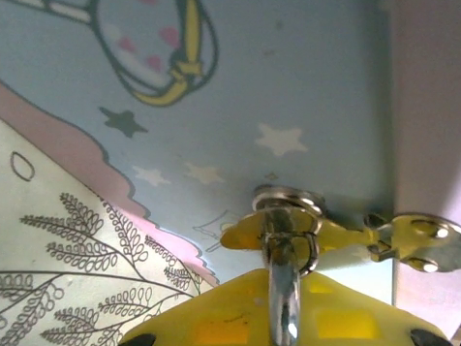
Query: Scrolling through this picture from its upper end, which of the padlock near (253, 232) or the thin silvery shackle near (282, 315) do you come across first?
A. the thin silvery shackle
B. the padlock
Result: B
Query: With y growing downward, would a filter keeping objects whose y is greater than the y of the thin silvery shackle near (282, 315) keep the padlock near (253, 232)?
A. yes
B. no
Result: B
